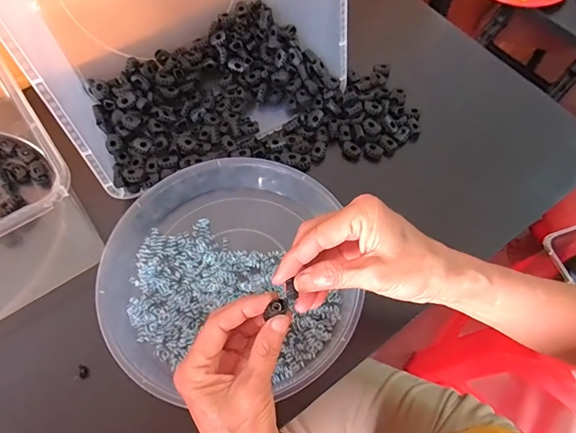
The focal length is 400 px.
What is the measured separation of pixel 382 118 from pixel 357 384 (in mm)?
327

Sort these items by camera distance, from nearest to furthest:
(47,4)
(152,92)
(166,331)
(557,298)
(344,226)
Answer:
(344,226) < (557,298) < (166,331) < (47,4) < (152,92)

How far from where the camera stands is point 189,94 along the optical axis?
491mm

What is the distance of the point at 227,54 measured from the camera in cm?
50.6

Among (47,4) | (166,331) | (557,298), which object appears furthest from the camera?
(47,4)

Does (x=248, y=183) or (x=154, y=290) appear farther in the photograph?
(x=248, y=183)

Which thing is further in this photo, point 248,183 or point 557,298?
point 248,183

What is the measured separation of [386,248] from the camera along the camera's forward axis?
0.851ft

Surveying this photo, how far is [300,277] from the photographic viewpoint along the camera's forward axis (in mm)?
272

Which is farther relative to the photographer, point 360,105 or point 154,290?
point 360,105

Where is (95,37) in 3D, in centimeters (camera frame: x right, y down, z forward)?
(-21.2, -19.7, 45.2)

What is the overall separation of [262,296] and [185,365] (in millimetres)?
66

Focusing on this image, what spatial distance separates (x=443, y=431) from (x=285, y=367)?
256 millimetres

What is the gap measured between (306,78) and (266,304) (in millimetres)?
307

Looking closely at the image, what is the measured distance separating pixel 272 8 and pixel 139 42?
169 mm

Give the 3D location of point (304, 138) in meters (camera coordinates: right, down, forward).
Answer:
(0.019, -0.090, 0.467)

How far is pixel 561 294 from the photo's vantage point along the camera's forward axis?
30.0 cm

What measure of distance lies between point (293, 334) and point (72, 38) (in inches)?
15.24

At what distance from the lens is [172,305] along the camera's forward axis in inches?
14.85

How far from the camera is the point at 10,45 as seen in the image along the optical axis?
0.975ft

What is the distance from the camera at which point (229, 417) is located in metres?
0.25

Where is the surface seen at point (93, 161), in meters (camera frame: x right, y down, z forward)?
(-0.184, -0.052, 0.387)

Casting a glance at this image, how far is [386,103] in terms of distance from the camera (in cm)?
48.2
